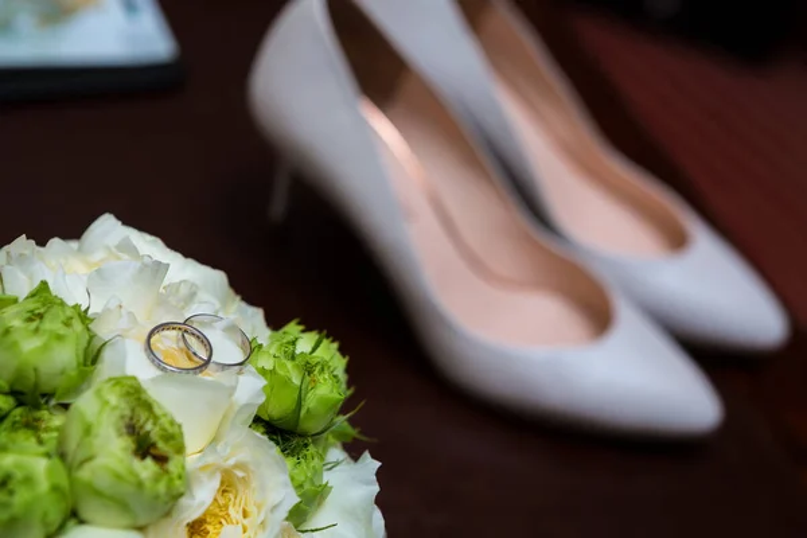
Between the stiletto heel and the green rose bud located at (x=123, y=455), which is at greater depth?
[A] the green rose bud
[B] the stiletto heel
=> B
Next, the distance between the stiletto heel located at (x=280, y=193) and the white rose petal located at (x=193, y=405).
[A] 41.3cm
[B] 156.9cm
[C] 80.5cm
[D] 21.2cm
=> A
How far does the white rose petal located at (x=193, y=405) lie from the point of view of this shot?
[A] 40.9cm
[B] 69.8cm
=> A
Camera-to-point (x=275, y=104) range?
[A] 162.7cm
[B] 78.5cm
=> B
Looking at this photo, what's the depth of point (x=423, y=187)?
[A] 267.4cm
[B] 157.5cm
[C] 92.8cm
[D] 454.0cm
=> C
